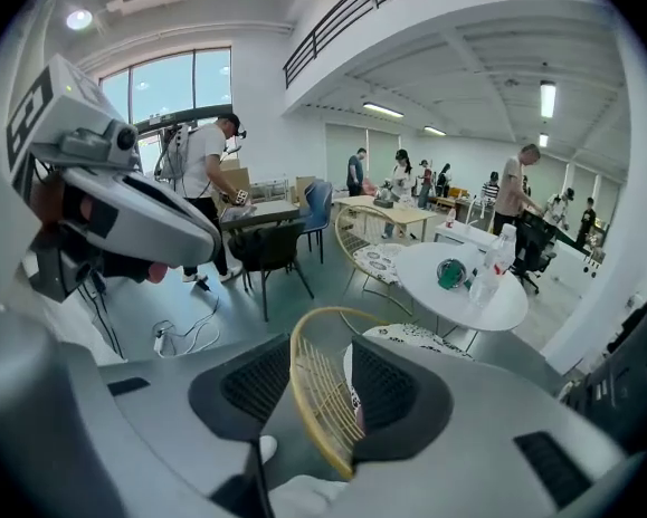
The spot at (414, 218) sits 69 in from the camera.
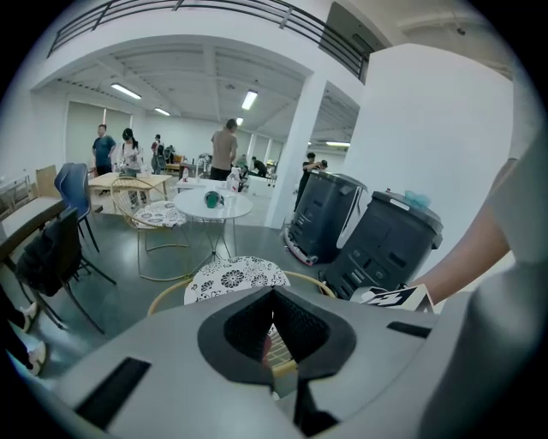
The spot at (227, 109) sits 138 in from the camera.
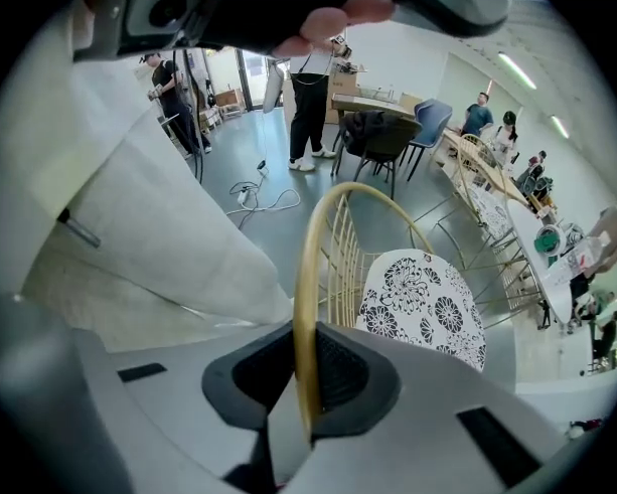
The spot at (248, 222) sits 44 in from the camera.
